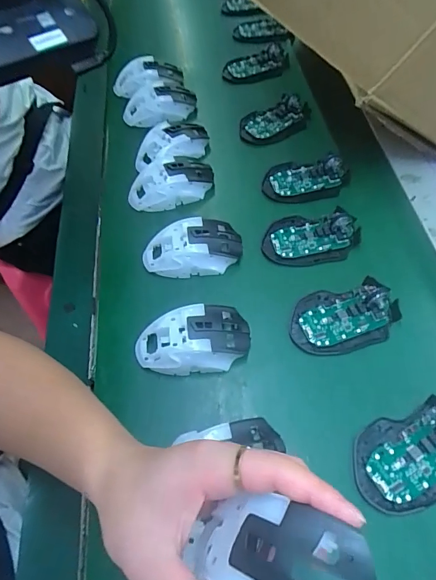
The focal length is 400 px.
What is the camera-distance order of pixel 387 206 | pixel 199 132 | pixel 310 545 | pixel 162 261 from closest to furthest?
pixel 310 545, pixel 162 261, pixel 387 206, pixel 199 132

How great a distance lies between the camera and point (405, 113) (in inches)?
18.76

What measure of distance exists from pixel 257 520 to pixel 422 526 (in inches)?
8.18

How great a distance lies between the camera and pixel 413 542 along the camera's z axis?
0.324m

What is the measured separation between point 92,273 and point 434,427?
40.0cm

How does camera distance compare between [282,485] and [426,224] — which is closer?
[282,485]

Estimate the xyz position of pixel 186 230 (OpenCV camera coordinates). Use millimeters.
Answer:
(-37, -71, 475)

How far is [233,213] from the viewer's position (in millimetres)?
529

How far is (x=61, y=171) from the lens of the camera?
0.662 m

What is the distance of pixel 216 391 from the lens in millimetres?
404

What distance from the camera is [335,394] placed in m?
0.393

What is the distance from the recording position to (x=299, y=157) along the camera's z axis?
563mm

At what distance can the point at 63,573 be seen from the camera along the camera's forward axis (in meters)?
0.335

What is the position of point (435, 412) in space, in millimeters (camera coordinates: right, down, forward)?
(200, 112, 369)

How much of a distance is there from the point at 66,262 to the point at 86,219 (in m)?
0.078

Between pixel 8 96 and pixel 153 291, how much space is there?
36.8cm

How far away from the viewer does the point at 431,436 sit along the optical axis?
0.358 meters

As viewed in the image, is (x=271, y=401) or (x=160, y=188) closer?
(x=271, y=401)

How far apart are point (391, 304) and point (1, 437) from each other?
39.6cm

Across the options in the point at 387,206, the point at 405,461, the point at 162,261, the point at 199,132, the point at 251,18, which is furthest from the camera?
the point at 251,18

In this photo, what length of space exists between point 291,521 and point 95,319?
32.5cm

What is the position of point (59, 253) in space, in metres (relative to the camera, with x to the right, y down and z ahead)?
(-0.197, -0.046, 0.502)

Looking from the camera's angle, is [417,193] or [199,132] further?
[199,132]
